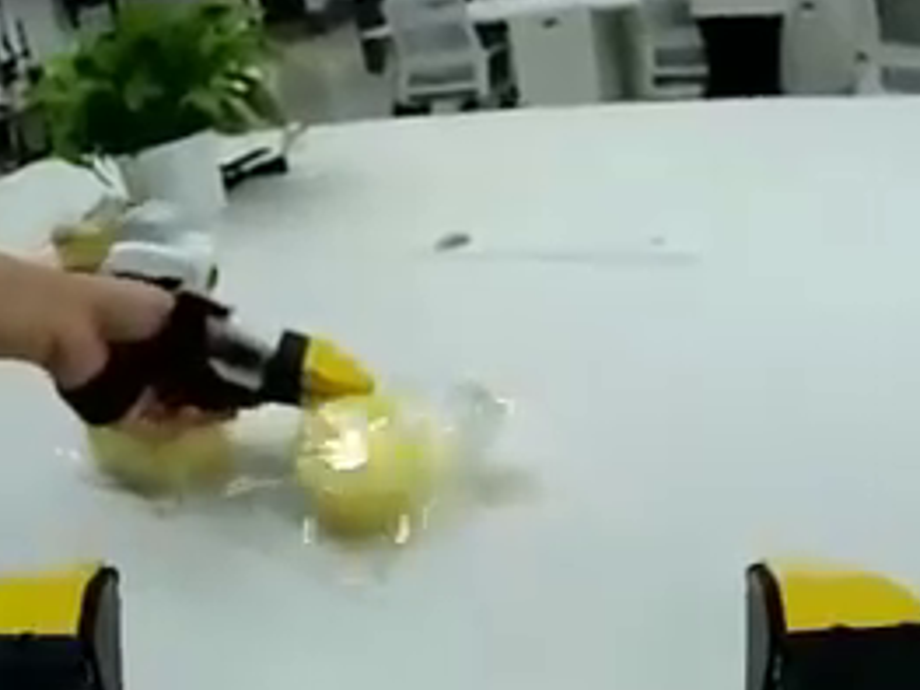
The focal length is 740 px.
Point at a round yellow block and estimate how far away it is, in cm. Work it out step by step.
Location: (372, 457)
Opposite edges: (299, 467), (439, 467)
Size in the image = 439 − 299 = 140 px
Physical size ≈ 7.8 cm
Distance from the camera = focal length × physical size / size in the image = 740 × 7.8 / 140 = 41.2 cm
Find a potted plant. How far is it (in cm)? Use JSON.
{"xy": [138, 103], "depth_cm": 85.9}
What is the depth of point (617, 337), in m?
0.528
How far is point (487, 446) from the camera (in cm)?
44.1
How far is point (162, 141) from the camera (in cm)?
92.6
